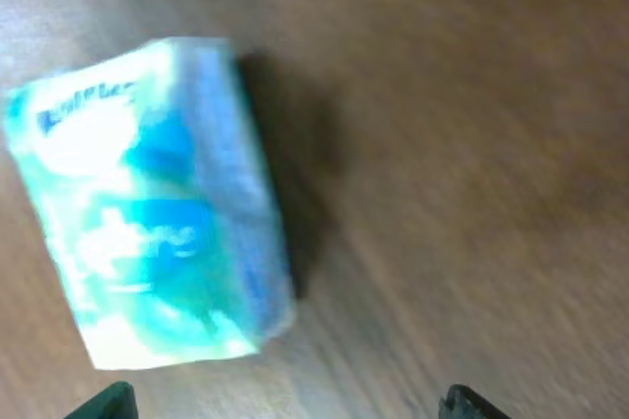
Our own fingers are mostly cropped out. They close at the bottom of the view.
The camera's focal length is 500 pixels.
the small green tissue packet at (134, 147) vertical offset from gripper line, tool frame ... Up 43 mm
